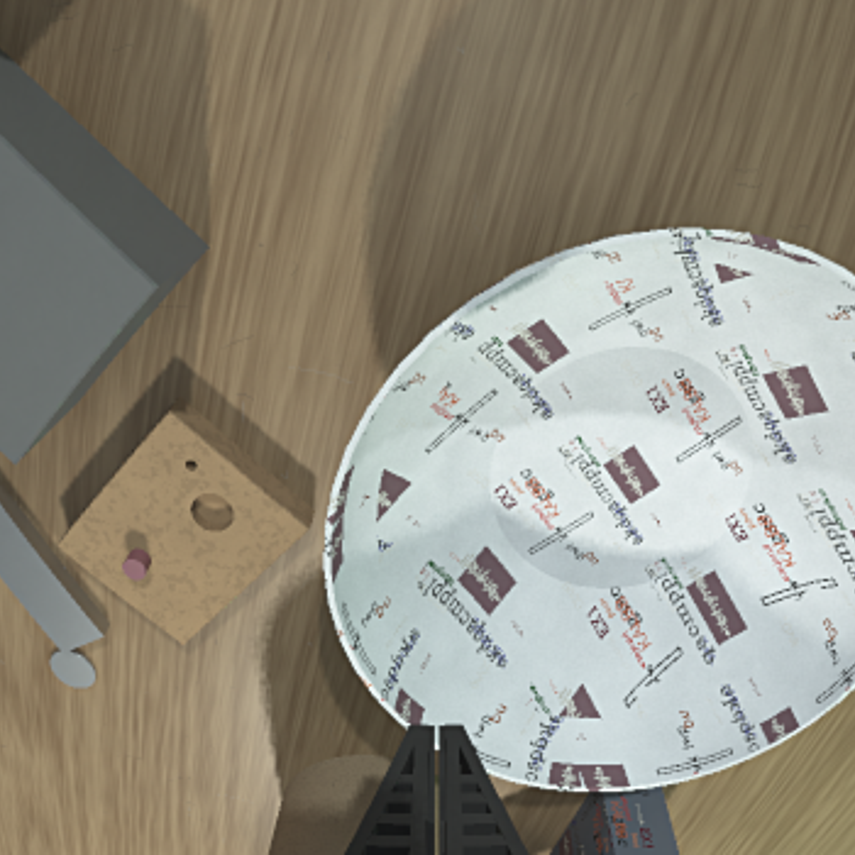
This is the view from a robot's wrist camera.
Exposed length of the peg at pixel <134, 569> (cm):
0.7 cm
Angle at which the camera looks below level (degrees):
66°
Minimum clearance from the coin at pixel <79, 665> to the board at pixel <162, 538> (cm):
5.0 cm
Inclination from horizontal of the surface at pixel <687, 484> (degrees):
0°
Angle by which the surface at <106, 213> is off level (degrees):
90°
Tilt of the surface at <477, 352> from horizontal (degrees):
46°
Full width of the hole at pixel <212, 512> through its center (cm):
1.5 cm
